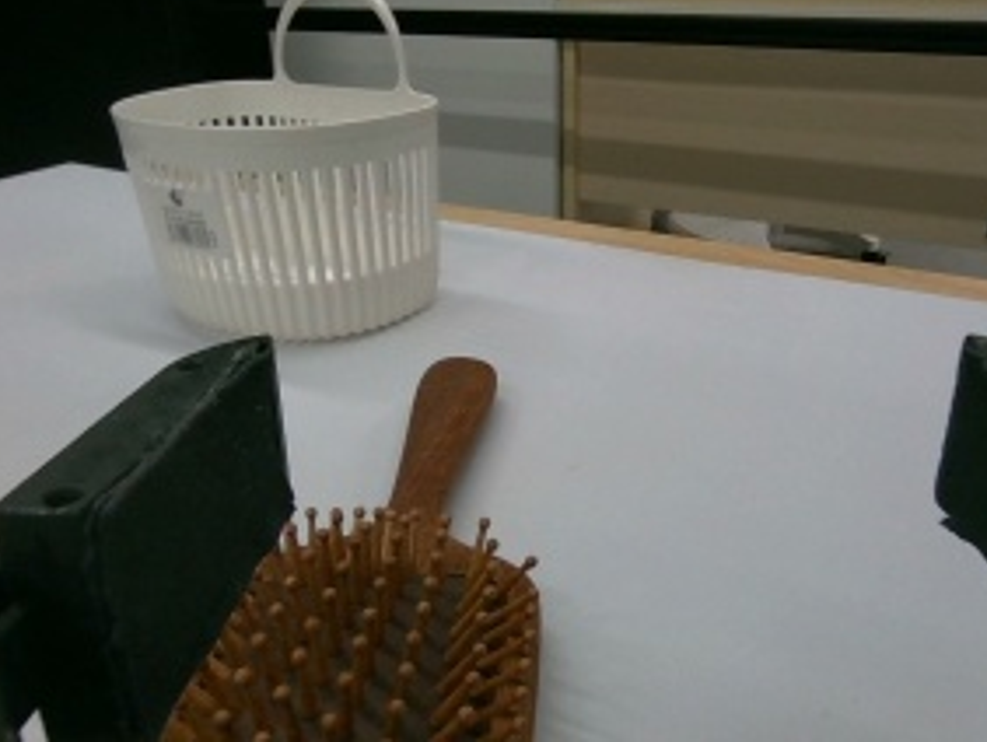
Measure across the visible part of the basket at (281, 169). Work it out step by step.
True span ≈ 14.0 cm
Opposite edges: (145, 219), (434, 122)
Apparent span = √((434 − 145)² + (219 − 122)²) = 305 px
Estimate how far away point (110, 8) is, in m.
1.476
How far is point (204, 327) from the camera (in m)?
0.371
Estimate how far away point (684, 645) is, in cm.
19.6
